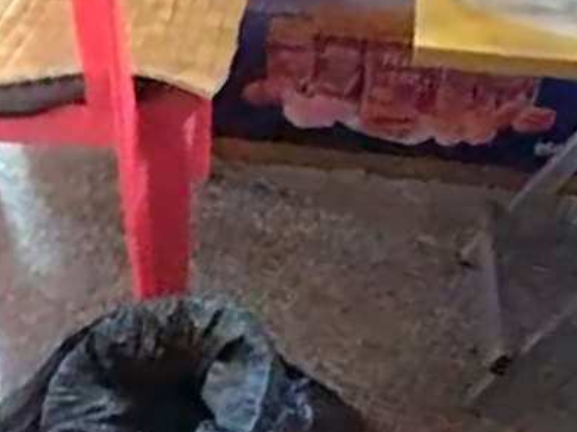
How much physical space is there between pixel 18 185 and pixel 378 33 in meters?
0.550

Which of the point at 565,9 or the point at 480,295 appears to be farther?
the point at 480,295

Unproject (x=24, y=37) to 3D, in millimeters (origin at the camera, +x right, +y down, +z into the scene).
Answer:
(-279, -189, 1094)

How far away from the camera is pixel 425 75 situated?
1.374 m

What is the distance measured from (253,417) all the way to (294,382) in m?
0.126

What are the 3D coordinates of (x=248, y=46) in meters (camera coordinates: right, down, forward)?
(-0.055, -0.237, 1.438)

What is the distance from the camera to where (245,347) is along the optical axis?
72.9cm

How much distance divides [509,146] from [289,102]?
0.310 m

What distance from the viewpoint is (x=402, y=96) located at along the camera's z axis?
4.679ft

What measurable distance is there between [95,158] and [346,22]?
430 mm

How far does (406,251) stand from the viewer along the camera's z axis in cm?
130.8

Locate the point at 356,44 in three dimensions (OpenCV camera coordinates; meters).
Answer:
(0.091, -0.228, 1.370)

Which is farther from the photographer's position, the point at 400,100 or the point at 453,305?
the point at 400,100

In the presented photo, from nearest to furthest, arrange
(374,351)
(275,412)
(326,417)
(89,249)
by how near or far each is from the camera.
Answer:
(275,412)
(326,417)
(374,351)
(89,249)

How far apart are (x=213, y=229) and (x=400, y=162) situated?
288mm

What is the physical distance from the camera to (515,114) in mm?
1374

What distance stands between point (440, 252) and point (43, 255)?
0.514 meters

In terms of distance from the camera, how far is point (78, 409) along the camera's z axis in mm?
787

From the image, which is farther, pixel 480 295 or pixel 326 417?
pixel 480 295

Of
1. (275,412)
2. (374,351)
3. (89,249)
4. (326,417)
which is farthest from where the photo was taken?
(89,249)

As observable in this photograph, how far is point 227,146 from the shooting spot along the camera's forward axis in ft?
5.078

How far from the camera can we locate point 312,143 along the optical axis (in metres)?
1.500

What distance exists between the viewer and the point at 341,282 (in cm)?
128.8
